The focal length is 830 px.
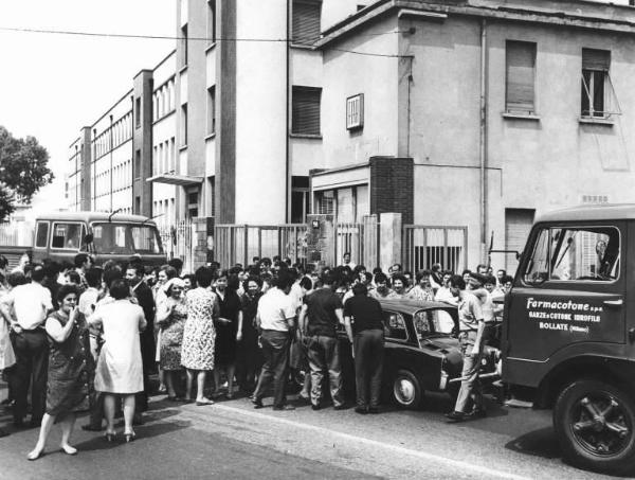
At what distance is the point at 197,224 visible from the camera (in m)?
28.7

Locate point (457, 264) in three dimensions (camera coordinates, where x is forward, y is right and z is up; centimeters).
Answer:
(2148, 362, -63)

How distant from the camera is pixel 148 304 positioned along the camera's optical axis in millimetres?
11492

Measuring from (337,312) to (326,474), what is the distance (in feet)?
12.3

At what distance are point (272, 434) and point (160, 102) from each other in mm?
37077

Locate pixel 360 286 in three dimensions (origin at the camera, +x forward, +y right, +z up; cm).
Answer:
(1118, 58, -62)

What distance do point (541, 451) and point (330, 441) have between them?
2.26m

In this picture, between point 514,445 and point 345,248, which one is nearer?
point 514,445

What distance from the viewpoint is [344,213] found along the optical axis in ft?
79.2

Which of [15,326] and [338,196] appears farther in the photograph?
[338,196]

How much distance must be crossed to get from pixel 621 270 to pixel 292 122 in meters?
23.2

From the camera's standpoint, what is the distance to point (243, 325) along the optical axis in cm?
1234

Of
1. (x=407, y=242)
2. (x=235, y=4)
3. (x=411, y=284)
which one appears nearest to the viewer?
(x=411, y=284)

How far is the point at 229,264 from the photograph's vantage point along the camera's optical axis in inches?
1059

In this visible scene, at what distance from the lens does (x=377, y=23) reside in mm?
23016

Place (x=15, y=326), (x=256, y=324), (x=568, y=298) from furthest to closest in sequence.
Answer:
(x=256, y=324)
(x=15, y=326)
(x=568, y=298)

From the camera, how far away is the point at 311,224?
74.4ft

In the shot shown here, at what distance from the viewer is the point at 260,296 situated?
40.5 feet

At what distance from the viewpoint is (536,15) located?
2295 cm

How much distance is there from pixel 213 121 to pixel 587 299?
25.4 metres

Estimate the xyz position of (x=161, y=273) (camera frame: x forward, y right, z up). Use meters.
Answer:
(14.05, -2.63, -0.57)

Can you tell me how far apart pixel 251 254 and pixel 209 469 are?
61.1 feet
